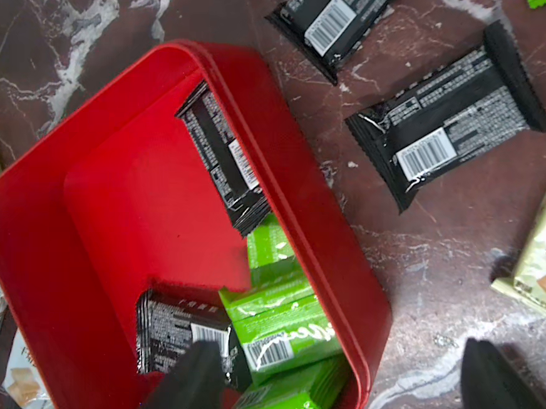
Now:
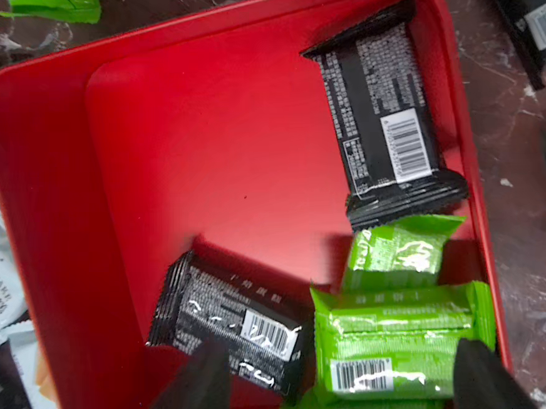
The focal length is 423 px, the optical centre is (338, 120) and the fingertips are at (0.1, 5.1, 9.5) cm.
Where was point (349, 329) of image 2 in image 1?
[248, 315]
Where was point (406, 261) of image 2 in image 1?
[283, 250]
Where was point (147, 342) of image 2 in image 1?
[140, 371]
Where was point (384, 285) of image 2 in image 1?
[275, 274]
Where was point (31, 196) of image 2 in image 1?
[23, 275]
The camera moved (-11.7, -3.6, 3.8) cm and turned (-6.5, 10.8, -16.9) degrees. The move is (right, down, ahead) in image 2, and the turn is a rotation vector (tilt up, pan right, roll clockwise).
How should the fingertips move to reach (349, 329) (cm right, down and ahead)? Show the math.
Match in image 1: (248, 315)
Lens distortion: small
Corrected for the turn = (248, 315) rotated by (6.5, -10.8, 16.9) degrees = (118, 225)
Parallax in x = 118 − 349 = -231 px
Pixels from centre = 118 − 338 = -220 px
Depth = (focal length × move right − pixels from centre × move ahead) ÷ parallax = (423 × (-11.7) − (-220) × 3.8) ÷ (-231) = (-4949.1 − (-836)) ÷ (-231) = -4113.1 ÷ (-231) = 17.8 cm
Right of the camera ≈ 0.5 cm
Down from the camera ≈ 8.2 cm
Offset = (right, down, depth) − fingertips = (0.5, 8.2, 17.8) − (0.1, 5.1, 9.5) = (0.4, 3.1, 8.3) cm
Is that point where the fingertips would close? no
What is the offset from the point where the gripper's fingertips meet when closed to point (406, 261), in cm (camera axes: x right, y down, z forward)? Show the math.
Match in image 1: (283, 250)
Lens distortion: small
Corrected for the turn = (283, 250) rotated by (6.5, -10.8, 16.9) degrees = (172, 171)
Parallax in x = 172 − 406 = -234 px
Pixels from centre = 172 − 338 = -166 px
Depth = (focal length × move right − pixels from centre × move ahead) ÷ parallax = (423 × (-11.7) − (-166) × 3.8) ÷ (-234) = (-4949.1 − (-630.8)) ÷ (-234) = -4318.3 ÷ (-234) = 18.5 cm
Right of the camera ≈ 3.0 cm
Down from the camera ≈ 5.7 cm
Offset = (right, down, depth) − fingertips = (3.0, 5.7, 18.5) − (0.1, 5.1, 9.5) = (2.9, 0.6, 9.0) cm
Is that point where the fingertips would close? no
